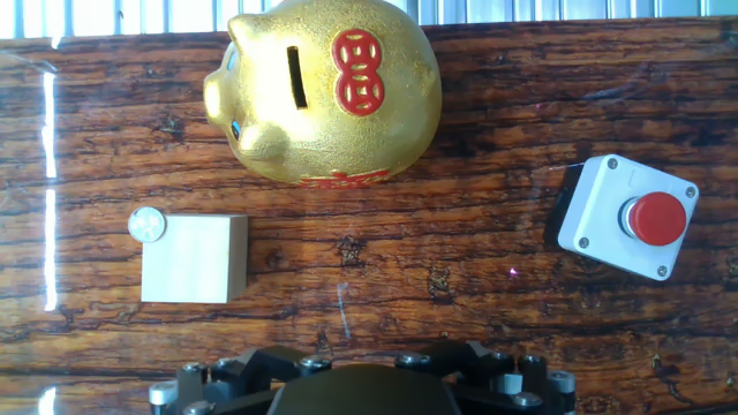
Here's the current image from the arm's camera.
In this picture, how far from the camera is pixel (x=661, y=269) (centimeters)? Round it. 36 cm
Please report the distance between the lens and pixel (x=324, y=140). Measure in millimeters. 311 mm
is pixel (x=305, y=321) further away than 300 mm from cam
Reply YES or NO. YES
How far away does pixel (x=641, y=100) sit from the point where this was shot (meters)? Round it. 0.43 m
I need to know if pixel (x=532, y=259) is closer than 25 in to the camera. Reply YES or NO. YES
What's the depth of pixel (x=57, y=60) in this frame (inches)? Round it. 17 in
